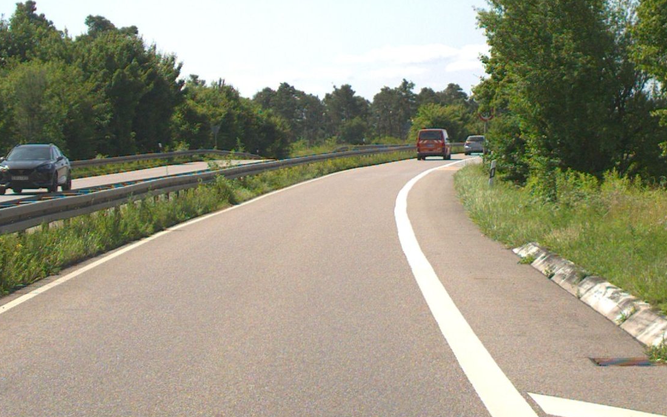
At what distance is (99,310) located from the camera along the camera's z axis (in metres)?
19.4

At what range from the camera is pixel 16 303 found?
66.4 ft

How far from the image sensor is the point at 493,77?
65.4 meters

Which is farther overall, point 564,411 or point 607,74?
point 607,74

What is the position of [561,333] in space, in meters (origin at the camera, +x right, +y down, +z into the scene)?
(1.81, 0.99, 16.57)

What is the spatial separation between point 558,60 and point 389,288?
24.0 m

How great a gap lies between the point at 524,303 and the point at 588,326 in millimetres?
2535

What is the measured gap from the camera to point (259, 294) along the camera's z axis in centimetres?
2105

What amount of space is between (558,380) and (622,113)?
30.8 meters

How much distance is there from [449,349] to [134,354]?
231cm

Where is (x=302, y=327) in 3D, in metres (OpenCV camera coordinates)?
(-0.26, 0.98, 17.26)

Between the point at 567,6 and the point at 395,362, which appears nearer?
the point at 395,362

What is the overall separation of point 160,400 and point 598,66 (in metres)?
31.8

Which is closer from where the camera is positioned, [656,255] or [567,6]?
[656,255]

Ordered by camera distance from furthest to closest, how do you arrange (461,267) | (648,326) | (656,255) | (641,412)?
(461,267), (656,255), (648,326), (641,412)

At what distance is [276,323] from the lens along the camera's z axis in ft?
58.1

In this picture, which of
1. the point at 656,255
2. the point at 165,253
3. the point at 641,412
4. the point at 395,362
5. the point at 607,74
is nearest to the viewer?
the point at 641,412

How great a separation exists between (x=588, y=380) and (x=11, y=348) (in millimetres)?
4786

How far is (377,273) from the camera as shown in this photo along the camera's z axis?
2382 cm

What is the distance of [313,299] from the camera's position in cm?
2028

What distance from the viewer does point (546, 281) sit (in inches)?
869

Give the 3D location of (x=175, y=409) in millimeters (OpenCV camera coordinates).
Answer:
(-921, 1166, 12161)

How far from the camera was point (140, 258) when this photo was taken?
27177 millimetres
